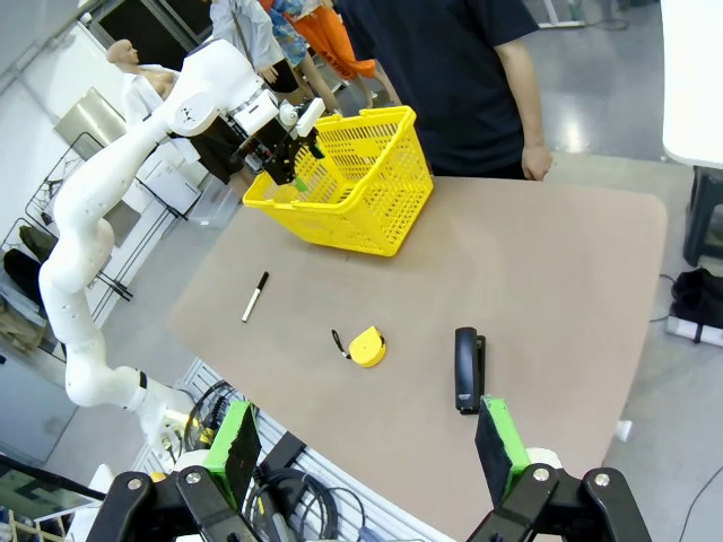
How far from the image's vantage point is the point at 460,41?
2.463ft

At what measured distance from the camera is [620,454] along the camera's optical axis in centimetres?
109.9

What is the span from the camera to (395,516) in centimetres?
63.5

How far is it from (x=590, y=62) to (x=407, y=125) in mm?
2460

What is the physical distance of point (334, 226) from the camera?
75.0cm

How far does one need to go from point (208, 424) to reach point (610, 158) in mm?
2081

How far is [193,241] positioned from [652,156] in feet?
12.136

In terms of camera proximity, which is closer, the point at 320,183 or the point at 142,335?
the point at 320,183

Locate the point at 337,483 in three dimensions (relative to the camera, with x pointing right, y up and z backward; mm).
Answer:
(-48, -401, -734)

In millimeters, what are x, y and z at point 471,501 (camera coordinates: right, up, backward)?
(141, -286, -460)

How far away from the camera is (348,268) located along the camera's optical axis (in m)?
0.842

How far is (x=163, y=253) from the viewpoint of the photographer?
399.3cm

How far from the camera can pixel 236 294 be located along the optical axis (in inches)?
40.24

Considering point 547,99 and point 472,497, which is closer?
point 472,497

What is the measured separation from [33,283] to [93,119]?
1.835 meters

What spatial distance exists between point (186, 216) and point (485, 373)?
13.316 ft

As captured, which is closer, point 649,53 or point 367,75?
point 649,53

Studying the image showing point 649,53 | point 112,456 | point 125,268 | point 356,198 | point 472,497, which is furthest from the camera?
point 125,268

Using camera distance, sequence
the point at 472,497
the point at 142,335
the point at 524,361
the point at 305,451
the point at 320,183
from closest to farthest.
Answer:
the point at 472,497 → the point at 524,361 → the point at 305,451 → the point at 320,183 → the point at 142,335

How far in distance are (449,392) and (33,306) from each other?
14.832ft

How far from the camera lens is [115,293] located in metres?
4.066

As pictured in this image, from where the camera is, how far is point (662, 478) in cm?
96.0

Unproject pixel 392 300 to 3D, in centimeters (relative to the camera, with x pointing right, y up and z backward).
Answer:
(5.5, -3.9, -72.9)
